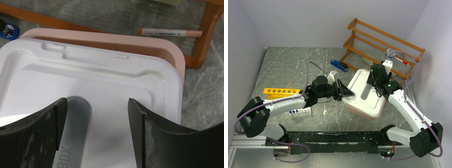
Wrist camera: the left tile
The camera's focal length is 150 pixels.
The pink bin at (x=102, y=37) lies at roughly 188 mm from the camera.
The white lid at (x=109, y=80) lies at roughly 162 mm from the camera.
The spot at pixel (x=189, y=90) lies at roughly 326 mm from the camera.
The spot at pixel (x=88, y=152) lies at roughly 149 mm from the camera.
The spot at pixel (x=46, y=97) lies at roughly 159 mm from the camera.
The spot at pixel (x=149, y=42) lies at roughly 188 mm from the camera.
